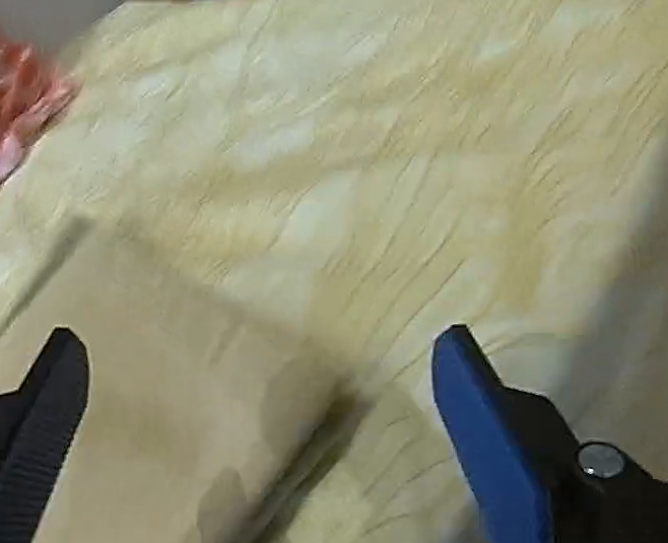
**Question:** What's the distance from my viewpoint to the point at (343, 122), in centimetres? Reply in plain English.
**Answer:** The point at (343, 122) has a depth from the camera of 21.9 centimetres.

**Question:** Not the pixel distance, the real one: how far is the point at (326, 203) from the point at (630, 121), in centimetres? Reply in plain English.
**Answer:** In the real scene, the point at (326, 203) and the point at (630, 121) are separated by 9.6 centimetres, point to point.

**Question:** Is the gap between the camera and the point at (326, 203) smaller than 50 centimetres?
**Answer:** yes

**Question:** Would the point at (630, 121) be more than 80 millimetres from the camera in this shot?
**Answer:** yes

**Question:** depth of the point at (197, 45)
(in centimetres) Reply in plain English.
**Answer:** Along the camera's viewing axis, the point at (197, 45) is 33.0 centimetres out.

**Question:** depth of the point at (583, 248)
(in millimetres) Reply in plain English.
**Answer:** The depth of the point at (583, 248) is 142 millimetres.

